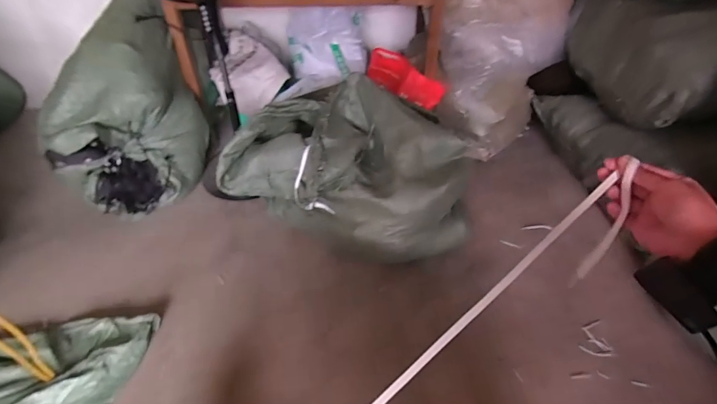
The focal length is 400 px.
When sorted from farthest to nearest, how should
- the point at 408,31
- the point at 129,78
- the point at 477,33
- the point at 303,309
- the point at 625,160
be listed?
1. the point at 408,31
2. the point at 477,33
3. the point at 129,78
4. the point at 303,309
5. the point at 625,160

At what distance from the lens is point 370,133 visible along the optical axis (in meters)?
1.162

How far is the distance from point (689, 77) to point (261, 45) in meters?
1.478

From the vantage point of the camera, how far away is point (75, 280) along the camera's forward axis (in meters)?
1.173

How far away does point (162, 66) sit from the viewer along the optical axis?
1.403 meters

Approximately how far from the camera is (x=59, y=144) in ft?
3.878

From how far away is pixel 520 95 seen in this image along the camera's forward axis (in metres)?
1.650

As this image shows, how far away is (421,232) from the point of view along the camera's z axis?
1.114 metres

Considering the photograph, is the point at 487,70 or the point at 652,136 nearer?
the point at 652,136

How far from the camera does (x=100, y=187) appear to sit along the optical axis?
1388 mm

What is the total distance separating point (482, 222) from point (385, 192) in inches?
18.54

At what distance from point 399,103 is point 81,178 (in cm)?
110.0

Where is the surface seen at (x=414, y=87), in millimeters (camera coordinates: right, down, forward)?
(225, -460, 1596)

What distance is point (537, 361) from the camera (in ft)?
3.463

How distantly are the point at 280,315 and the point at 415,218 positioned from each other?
486mm

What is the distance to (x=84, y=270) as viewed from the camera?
1211 mm

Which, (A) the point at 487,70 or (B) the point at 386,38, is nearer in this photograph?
(A) the point at 487,70

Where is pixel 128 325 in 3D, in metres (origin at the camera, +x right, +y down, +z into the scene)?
(-0.618, 0.331, 1.066)

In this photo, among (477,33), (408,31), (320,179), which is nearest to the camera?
(320,179)

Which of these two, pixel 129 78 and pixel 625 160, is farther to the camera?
pixel 129 78

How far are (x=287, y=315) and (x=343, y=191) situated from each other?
401mm

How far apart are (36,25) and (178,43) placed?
0.814 metres

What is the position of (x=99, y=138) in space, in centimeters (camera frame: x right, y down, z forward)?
(-81.3, -20.0, 124.6)
